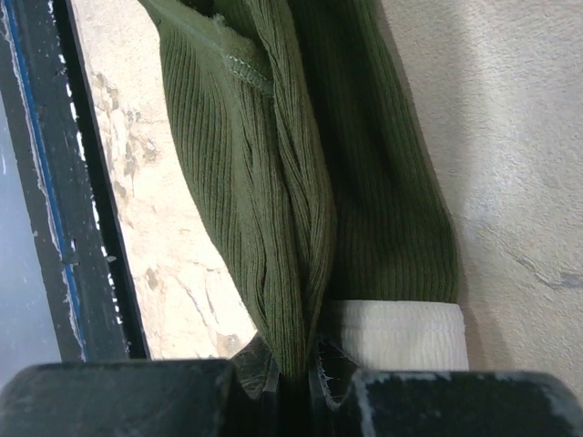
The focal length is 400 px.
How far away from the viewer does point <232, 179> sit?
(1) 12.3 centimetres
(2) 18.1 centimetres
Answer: 1
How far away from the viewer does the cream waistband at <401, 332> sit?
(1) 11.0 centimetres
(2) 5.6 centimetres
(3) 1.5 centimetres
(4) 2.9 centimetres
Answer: 1
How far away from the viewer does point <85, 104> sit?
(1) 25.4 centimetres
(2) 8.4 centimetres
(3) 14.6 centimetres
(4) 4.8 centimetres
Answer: 1
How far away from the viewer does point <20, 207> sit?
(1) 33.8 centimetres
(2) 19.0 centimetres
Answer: 1
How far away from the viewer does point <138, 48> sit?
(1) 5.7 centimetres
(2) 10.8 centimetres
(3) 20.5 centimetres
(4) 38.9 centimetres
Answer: 3
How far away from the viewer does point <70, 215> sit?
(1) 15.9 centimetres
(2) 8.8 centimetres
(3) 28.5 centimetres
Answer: 3
